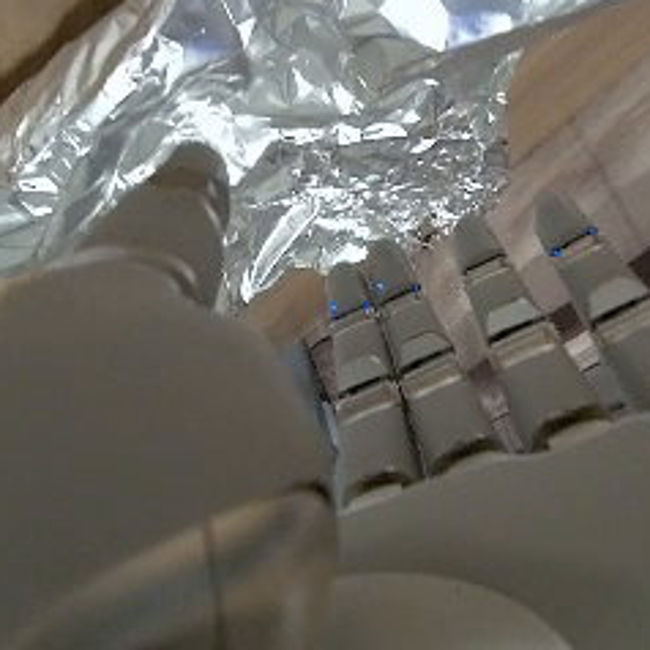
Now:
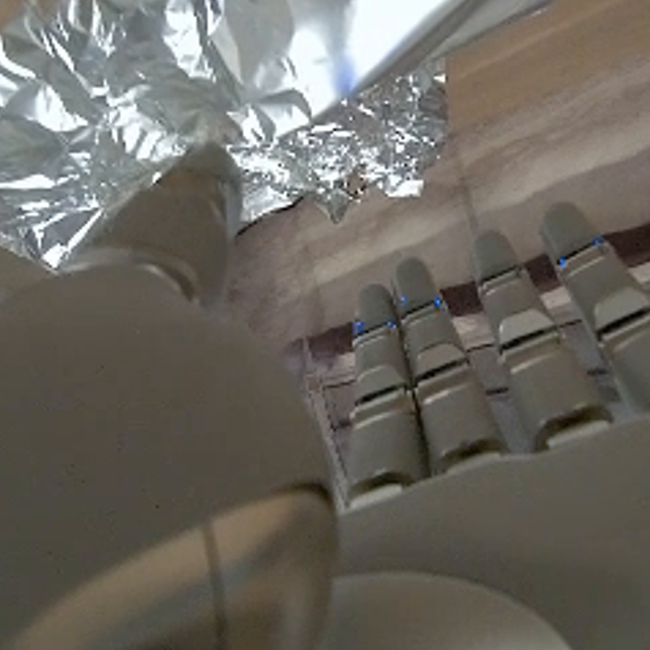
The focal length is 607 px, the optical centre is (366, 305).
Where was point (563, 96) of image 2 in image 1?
out of view
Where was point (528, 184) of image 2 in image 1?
out of view
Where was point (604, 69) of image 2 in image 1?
out of view
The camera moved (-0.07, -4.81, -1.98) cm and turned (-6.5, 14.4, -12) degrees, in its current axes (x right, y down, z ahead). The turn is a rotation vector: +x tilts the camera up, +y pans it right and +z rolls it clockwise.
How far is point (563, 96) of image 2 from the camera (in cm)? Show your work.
Same point in image 1: out of view, so can't triangulate
Depth: about 58.5 cm
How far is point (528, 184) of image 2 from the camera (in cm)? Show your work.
Same point in image 1: out of view, so can't triangulate
Depth: about 61.6 cm
